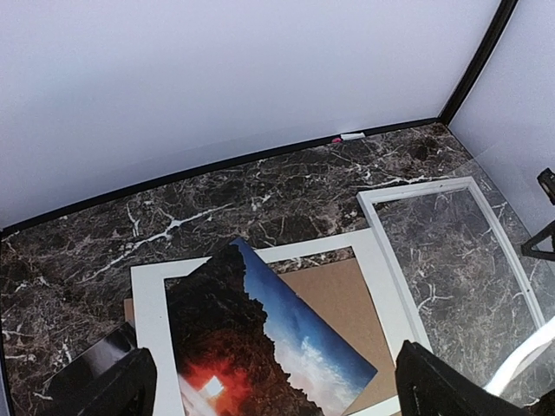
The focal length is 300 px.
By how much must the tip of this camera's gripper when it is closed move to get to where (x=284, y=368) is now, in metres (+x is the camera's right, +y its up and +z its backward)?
(0.017, -0.162, -0.271)

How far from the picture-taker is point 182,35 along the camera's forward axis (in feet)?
1.125

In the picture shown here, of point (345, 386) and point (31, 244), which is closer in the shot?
point (345, 386)

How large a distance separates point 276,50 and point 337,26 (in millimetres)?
116

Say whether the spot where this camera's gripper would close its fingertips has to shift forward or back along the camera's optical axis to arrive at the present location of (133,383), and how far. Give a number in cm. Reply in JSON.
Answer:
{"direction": "back", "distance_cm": 1.7}

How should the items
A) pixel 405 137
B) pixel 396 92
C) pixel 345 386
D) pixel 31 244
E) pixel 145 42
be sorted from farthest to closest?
pixel 405 137 > pixel 396 92 > pixel 31 244 > pixel 345 386 > pixel 145 42

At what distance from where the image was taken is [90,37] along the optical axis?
0.928ft

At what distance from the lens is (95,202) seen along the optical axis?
18.72 inches

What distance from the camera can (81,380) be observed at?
31.1cm

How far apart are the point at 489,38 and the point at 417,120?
1.059 ft

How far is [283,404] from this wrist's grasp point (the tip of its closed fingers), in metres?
0.317

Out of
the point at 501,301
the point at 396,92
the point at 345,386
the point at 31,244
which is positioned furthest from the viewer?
the point at 396,92

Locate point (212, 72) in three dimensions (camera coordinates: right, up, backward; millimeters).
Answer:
(-87, 206, -411)

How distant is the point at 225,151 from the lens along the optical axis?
0.562 meters

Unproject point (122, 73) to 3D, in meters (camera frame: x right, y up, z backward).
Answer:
(-0.203, 0.187, -0.347)

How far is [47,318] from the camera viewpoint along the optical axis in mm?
350

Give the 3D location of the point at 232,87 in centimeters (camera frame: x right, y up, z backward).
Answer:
(-6.0, 19.6, -44.9)

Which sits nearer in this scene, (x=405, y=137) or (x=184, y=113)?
(x=184, y=113)

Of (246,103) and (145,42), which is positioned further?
(246,103)

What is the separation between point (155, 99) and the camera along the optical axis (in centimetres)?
40.6

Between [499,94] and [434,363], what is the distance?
0.845 meters

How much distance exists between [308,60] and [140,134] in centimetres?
30.5

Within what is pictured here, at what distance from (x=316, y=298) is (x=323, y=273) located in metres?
0.043

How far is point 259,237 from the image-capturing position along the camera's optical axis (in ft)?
1.561

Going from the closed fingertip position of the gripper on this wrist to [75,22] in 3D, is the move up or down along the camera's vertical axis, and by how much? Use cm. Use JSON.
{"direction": "up", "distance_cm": 28.0}

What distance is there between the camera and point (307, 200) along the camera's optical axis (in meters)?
0.525

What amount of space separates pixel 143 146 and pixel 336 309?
0.407 m
